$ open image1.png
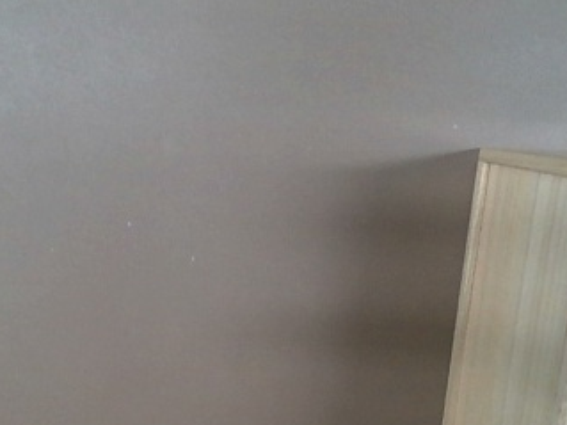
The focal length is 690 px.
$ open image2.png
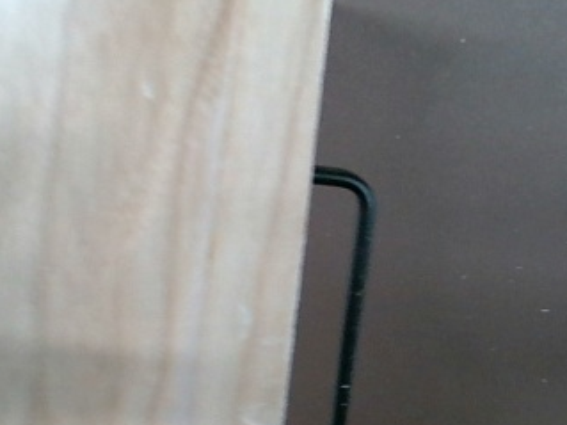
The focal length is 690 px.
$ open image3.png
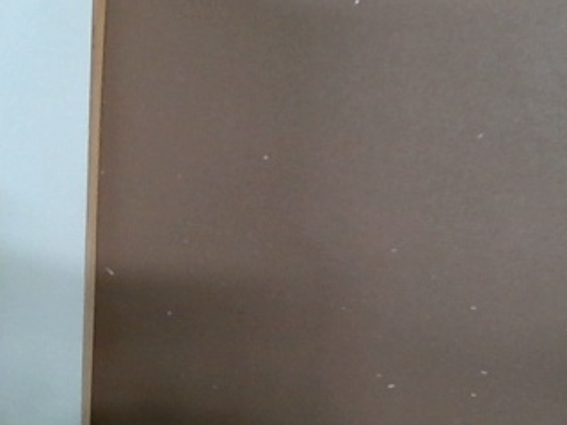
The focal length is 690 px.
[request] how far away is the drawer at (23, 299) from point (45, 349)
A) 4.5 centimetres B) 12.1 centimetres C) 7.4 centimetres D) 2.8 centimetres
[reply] D
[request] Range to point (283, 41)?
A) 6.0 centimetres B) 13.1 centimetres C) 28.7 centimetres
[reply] C
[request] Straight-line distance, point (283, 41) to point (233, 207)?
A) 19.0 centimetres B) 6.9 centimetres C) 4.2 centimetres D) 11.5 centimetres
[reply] B
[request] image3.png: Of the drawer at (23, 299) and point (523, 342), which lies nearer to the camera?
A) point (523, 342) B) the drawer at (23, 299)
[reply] B
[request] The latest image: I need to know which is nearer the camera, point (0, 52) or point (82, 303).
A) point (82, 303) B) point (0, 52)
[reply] B
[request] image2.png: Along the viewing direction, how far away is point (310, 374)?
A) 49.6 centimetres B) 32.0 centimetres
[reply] A
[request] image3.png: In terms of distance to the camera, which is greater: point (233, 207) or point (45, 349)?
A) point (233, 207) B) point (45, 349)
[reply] A
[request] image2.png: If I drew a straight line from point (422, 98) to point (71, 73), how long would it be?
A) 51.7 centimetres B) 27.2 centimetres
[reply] B
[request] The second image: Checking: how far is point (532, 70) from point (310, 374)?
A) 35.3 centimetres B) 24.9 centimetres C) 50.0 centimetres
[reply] B
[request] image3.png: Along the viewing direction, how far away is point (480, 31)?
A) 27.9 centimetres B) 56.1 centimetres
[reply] A
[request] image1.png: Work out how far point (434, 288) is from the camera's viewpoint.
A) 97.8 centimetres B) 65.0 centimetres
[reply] B
